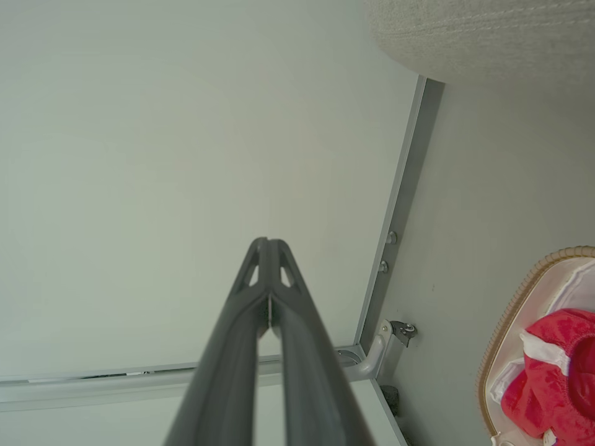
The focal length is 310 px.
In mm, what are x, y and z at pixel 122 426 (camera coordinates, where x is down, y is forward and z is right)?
(497, 678, -423)

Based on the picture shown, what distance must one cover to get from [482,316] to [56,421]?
980 mm

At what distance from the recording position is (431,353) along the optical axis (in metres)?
0.741

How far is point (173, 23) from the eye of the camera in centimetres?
50.4

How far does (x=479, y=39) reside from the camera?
0.209 metres

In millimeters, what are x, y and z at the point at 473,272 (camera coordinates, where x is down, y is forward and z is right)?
(93, 612, 329)

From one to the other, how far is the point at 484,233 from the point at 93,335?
3.026ft

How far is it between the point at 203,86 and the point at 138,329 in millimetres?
632

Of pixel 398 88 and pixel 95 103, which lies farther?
pixel 398 88

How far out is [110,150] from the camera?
1.834 ft

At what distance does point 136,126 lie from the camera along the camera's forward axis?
0.556 meters

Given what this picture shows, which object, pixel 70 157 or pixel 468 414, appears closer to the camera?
pixel 70 157

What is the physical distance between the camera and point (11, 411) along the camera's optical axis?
65.6cm

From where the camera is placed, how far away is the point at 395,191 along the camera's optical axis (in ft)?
2.429

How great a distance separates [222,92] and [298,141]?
183mm

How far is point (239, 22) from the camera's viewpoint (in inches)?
20.76

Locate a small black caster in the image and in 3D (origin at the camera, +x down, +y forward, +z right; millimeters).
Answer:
[406, 332], at (270, 786, 265)

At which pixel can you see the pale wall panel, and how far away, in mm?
[110, 155], 563 mm

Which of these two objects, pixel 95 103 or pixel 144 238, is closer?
pixel 95 103
